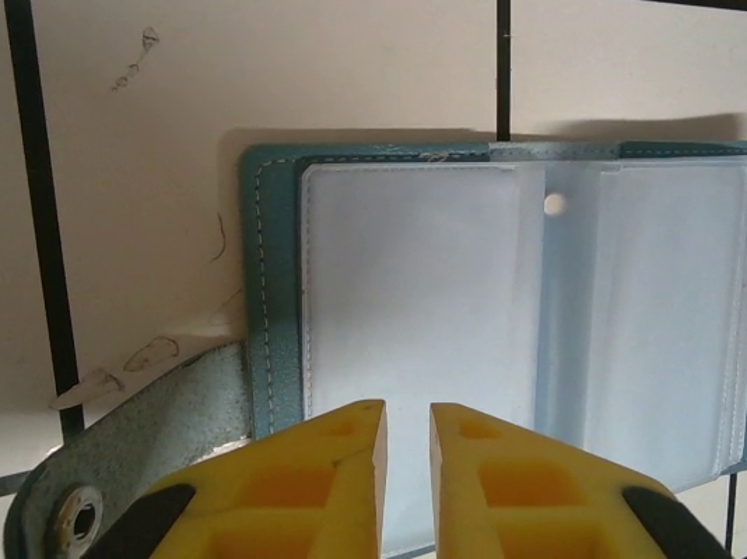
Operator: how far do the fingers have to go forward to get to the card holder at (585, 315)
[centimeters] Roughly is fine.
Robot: About 5 cm.
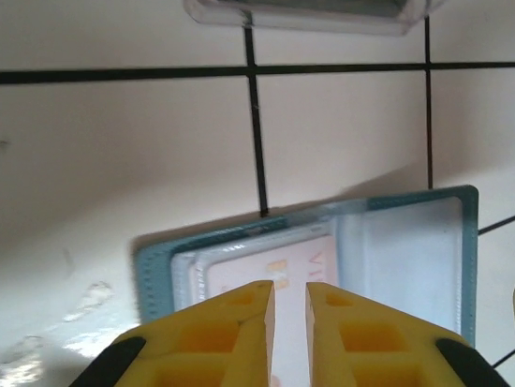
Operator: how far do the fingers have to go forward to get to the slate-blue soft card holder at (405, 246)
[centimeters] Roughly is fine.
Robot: About 7 cm.
